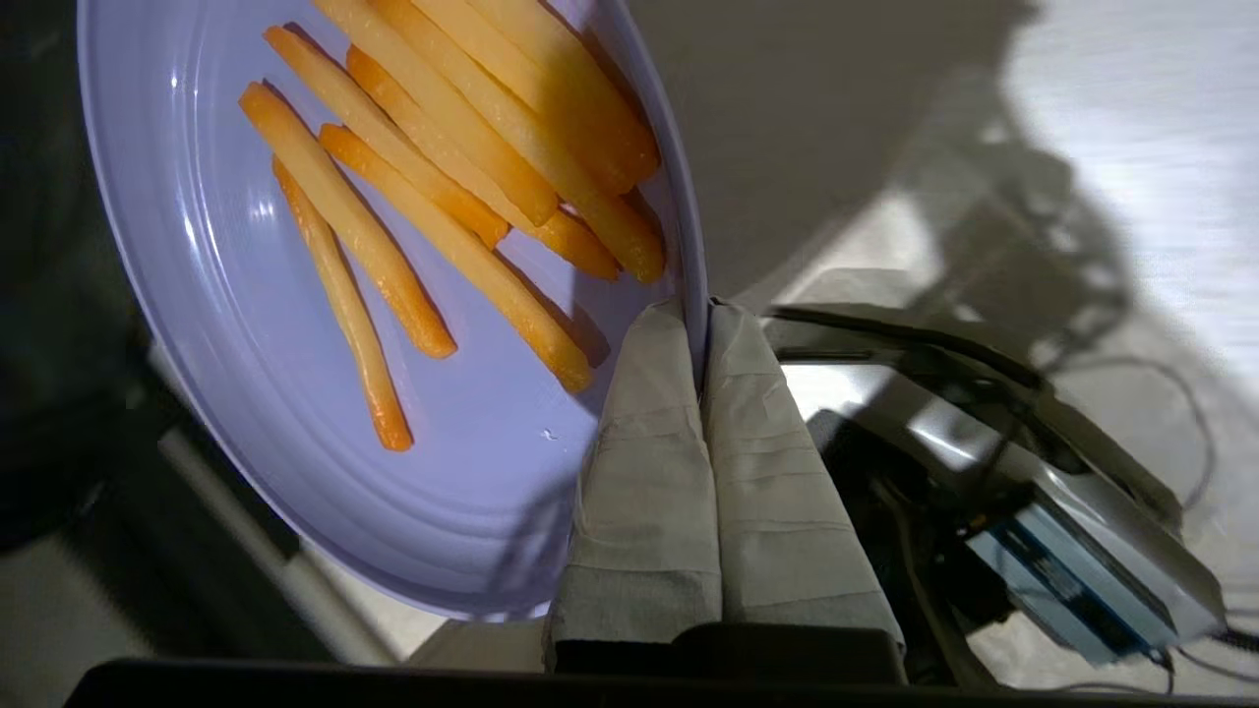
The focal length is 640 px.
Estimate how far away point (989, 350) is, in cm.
18.6
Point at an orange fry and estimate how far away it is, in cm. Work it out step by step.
Position in the image: (281, 129)
Opposite edges: (250, 83), (449, 354)
Size in the image = √((449 − 250)² + (354 − 83)²) = 336 px
Real size ≈ 9.0 cm
Distance = focal length × real size / size in the image = 640 × 9.0 / 336 = 17.1 cm
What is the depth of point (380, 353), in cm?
18.3
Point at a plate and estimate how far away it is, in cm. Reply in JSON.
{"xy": [439, 517], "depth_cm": 18.0}
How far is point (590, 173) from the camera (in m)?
0.13
